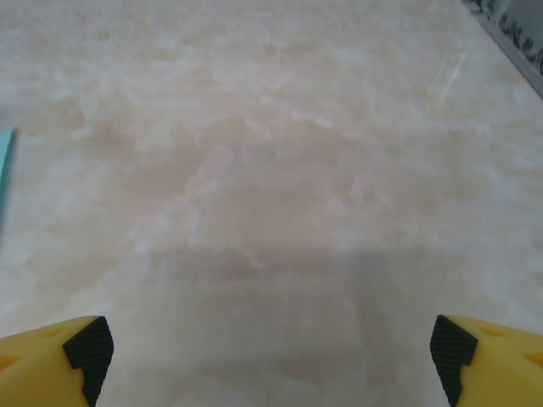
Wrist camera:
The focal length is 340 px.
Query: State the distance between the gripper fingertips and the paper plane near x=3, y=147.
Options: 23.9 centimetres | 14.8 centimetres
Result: 23.9 centimetres
